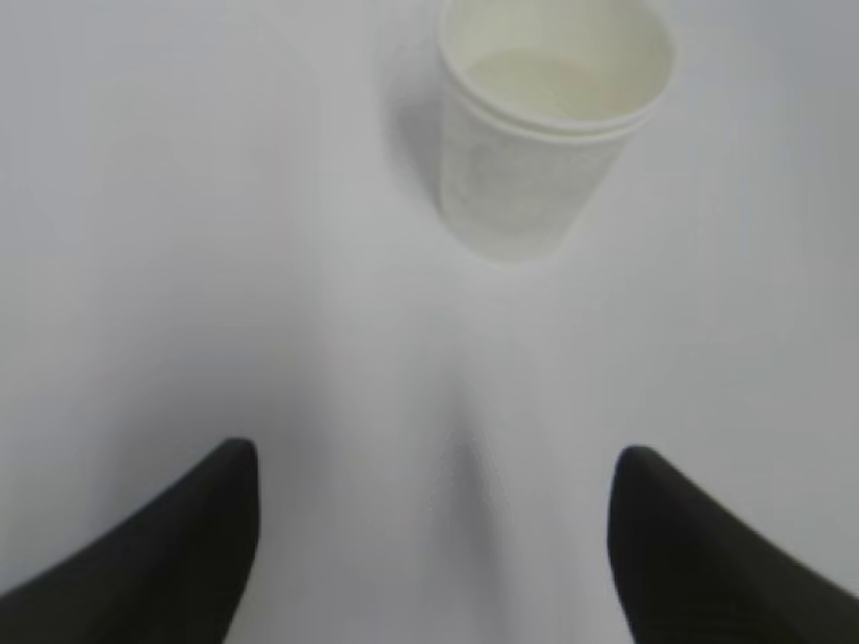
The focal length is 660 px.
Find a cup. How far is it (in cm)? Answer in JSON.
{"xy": [553, 81], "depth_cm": 22.8}
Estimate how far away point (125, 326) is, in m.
0.23
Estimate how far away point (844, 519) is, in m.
0.21
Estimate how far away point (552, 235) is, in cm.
24.1
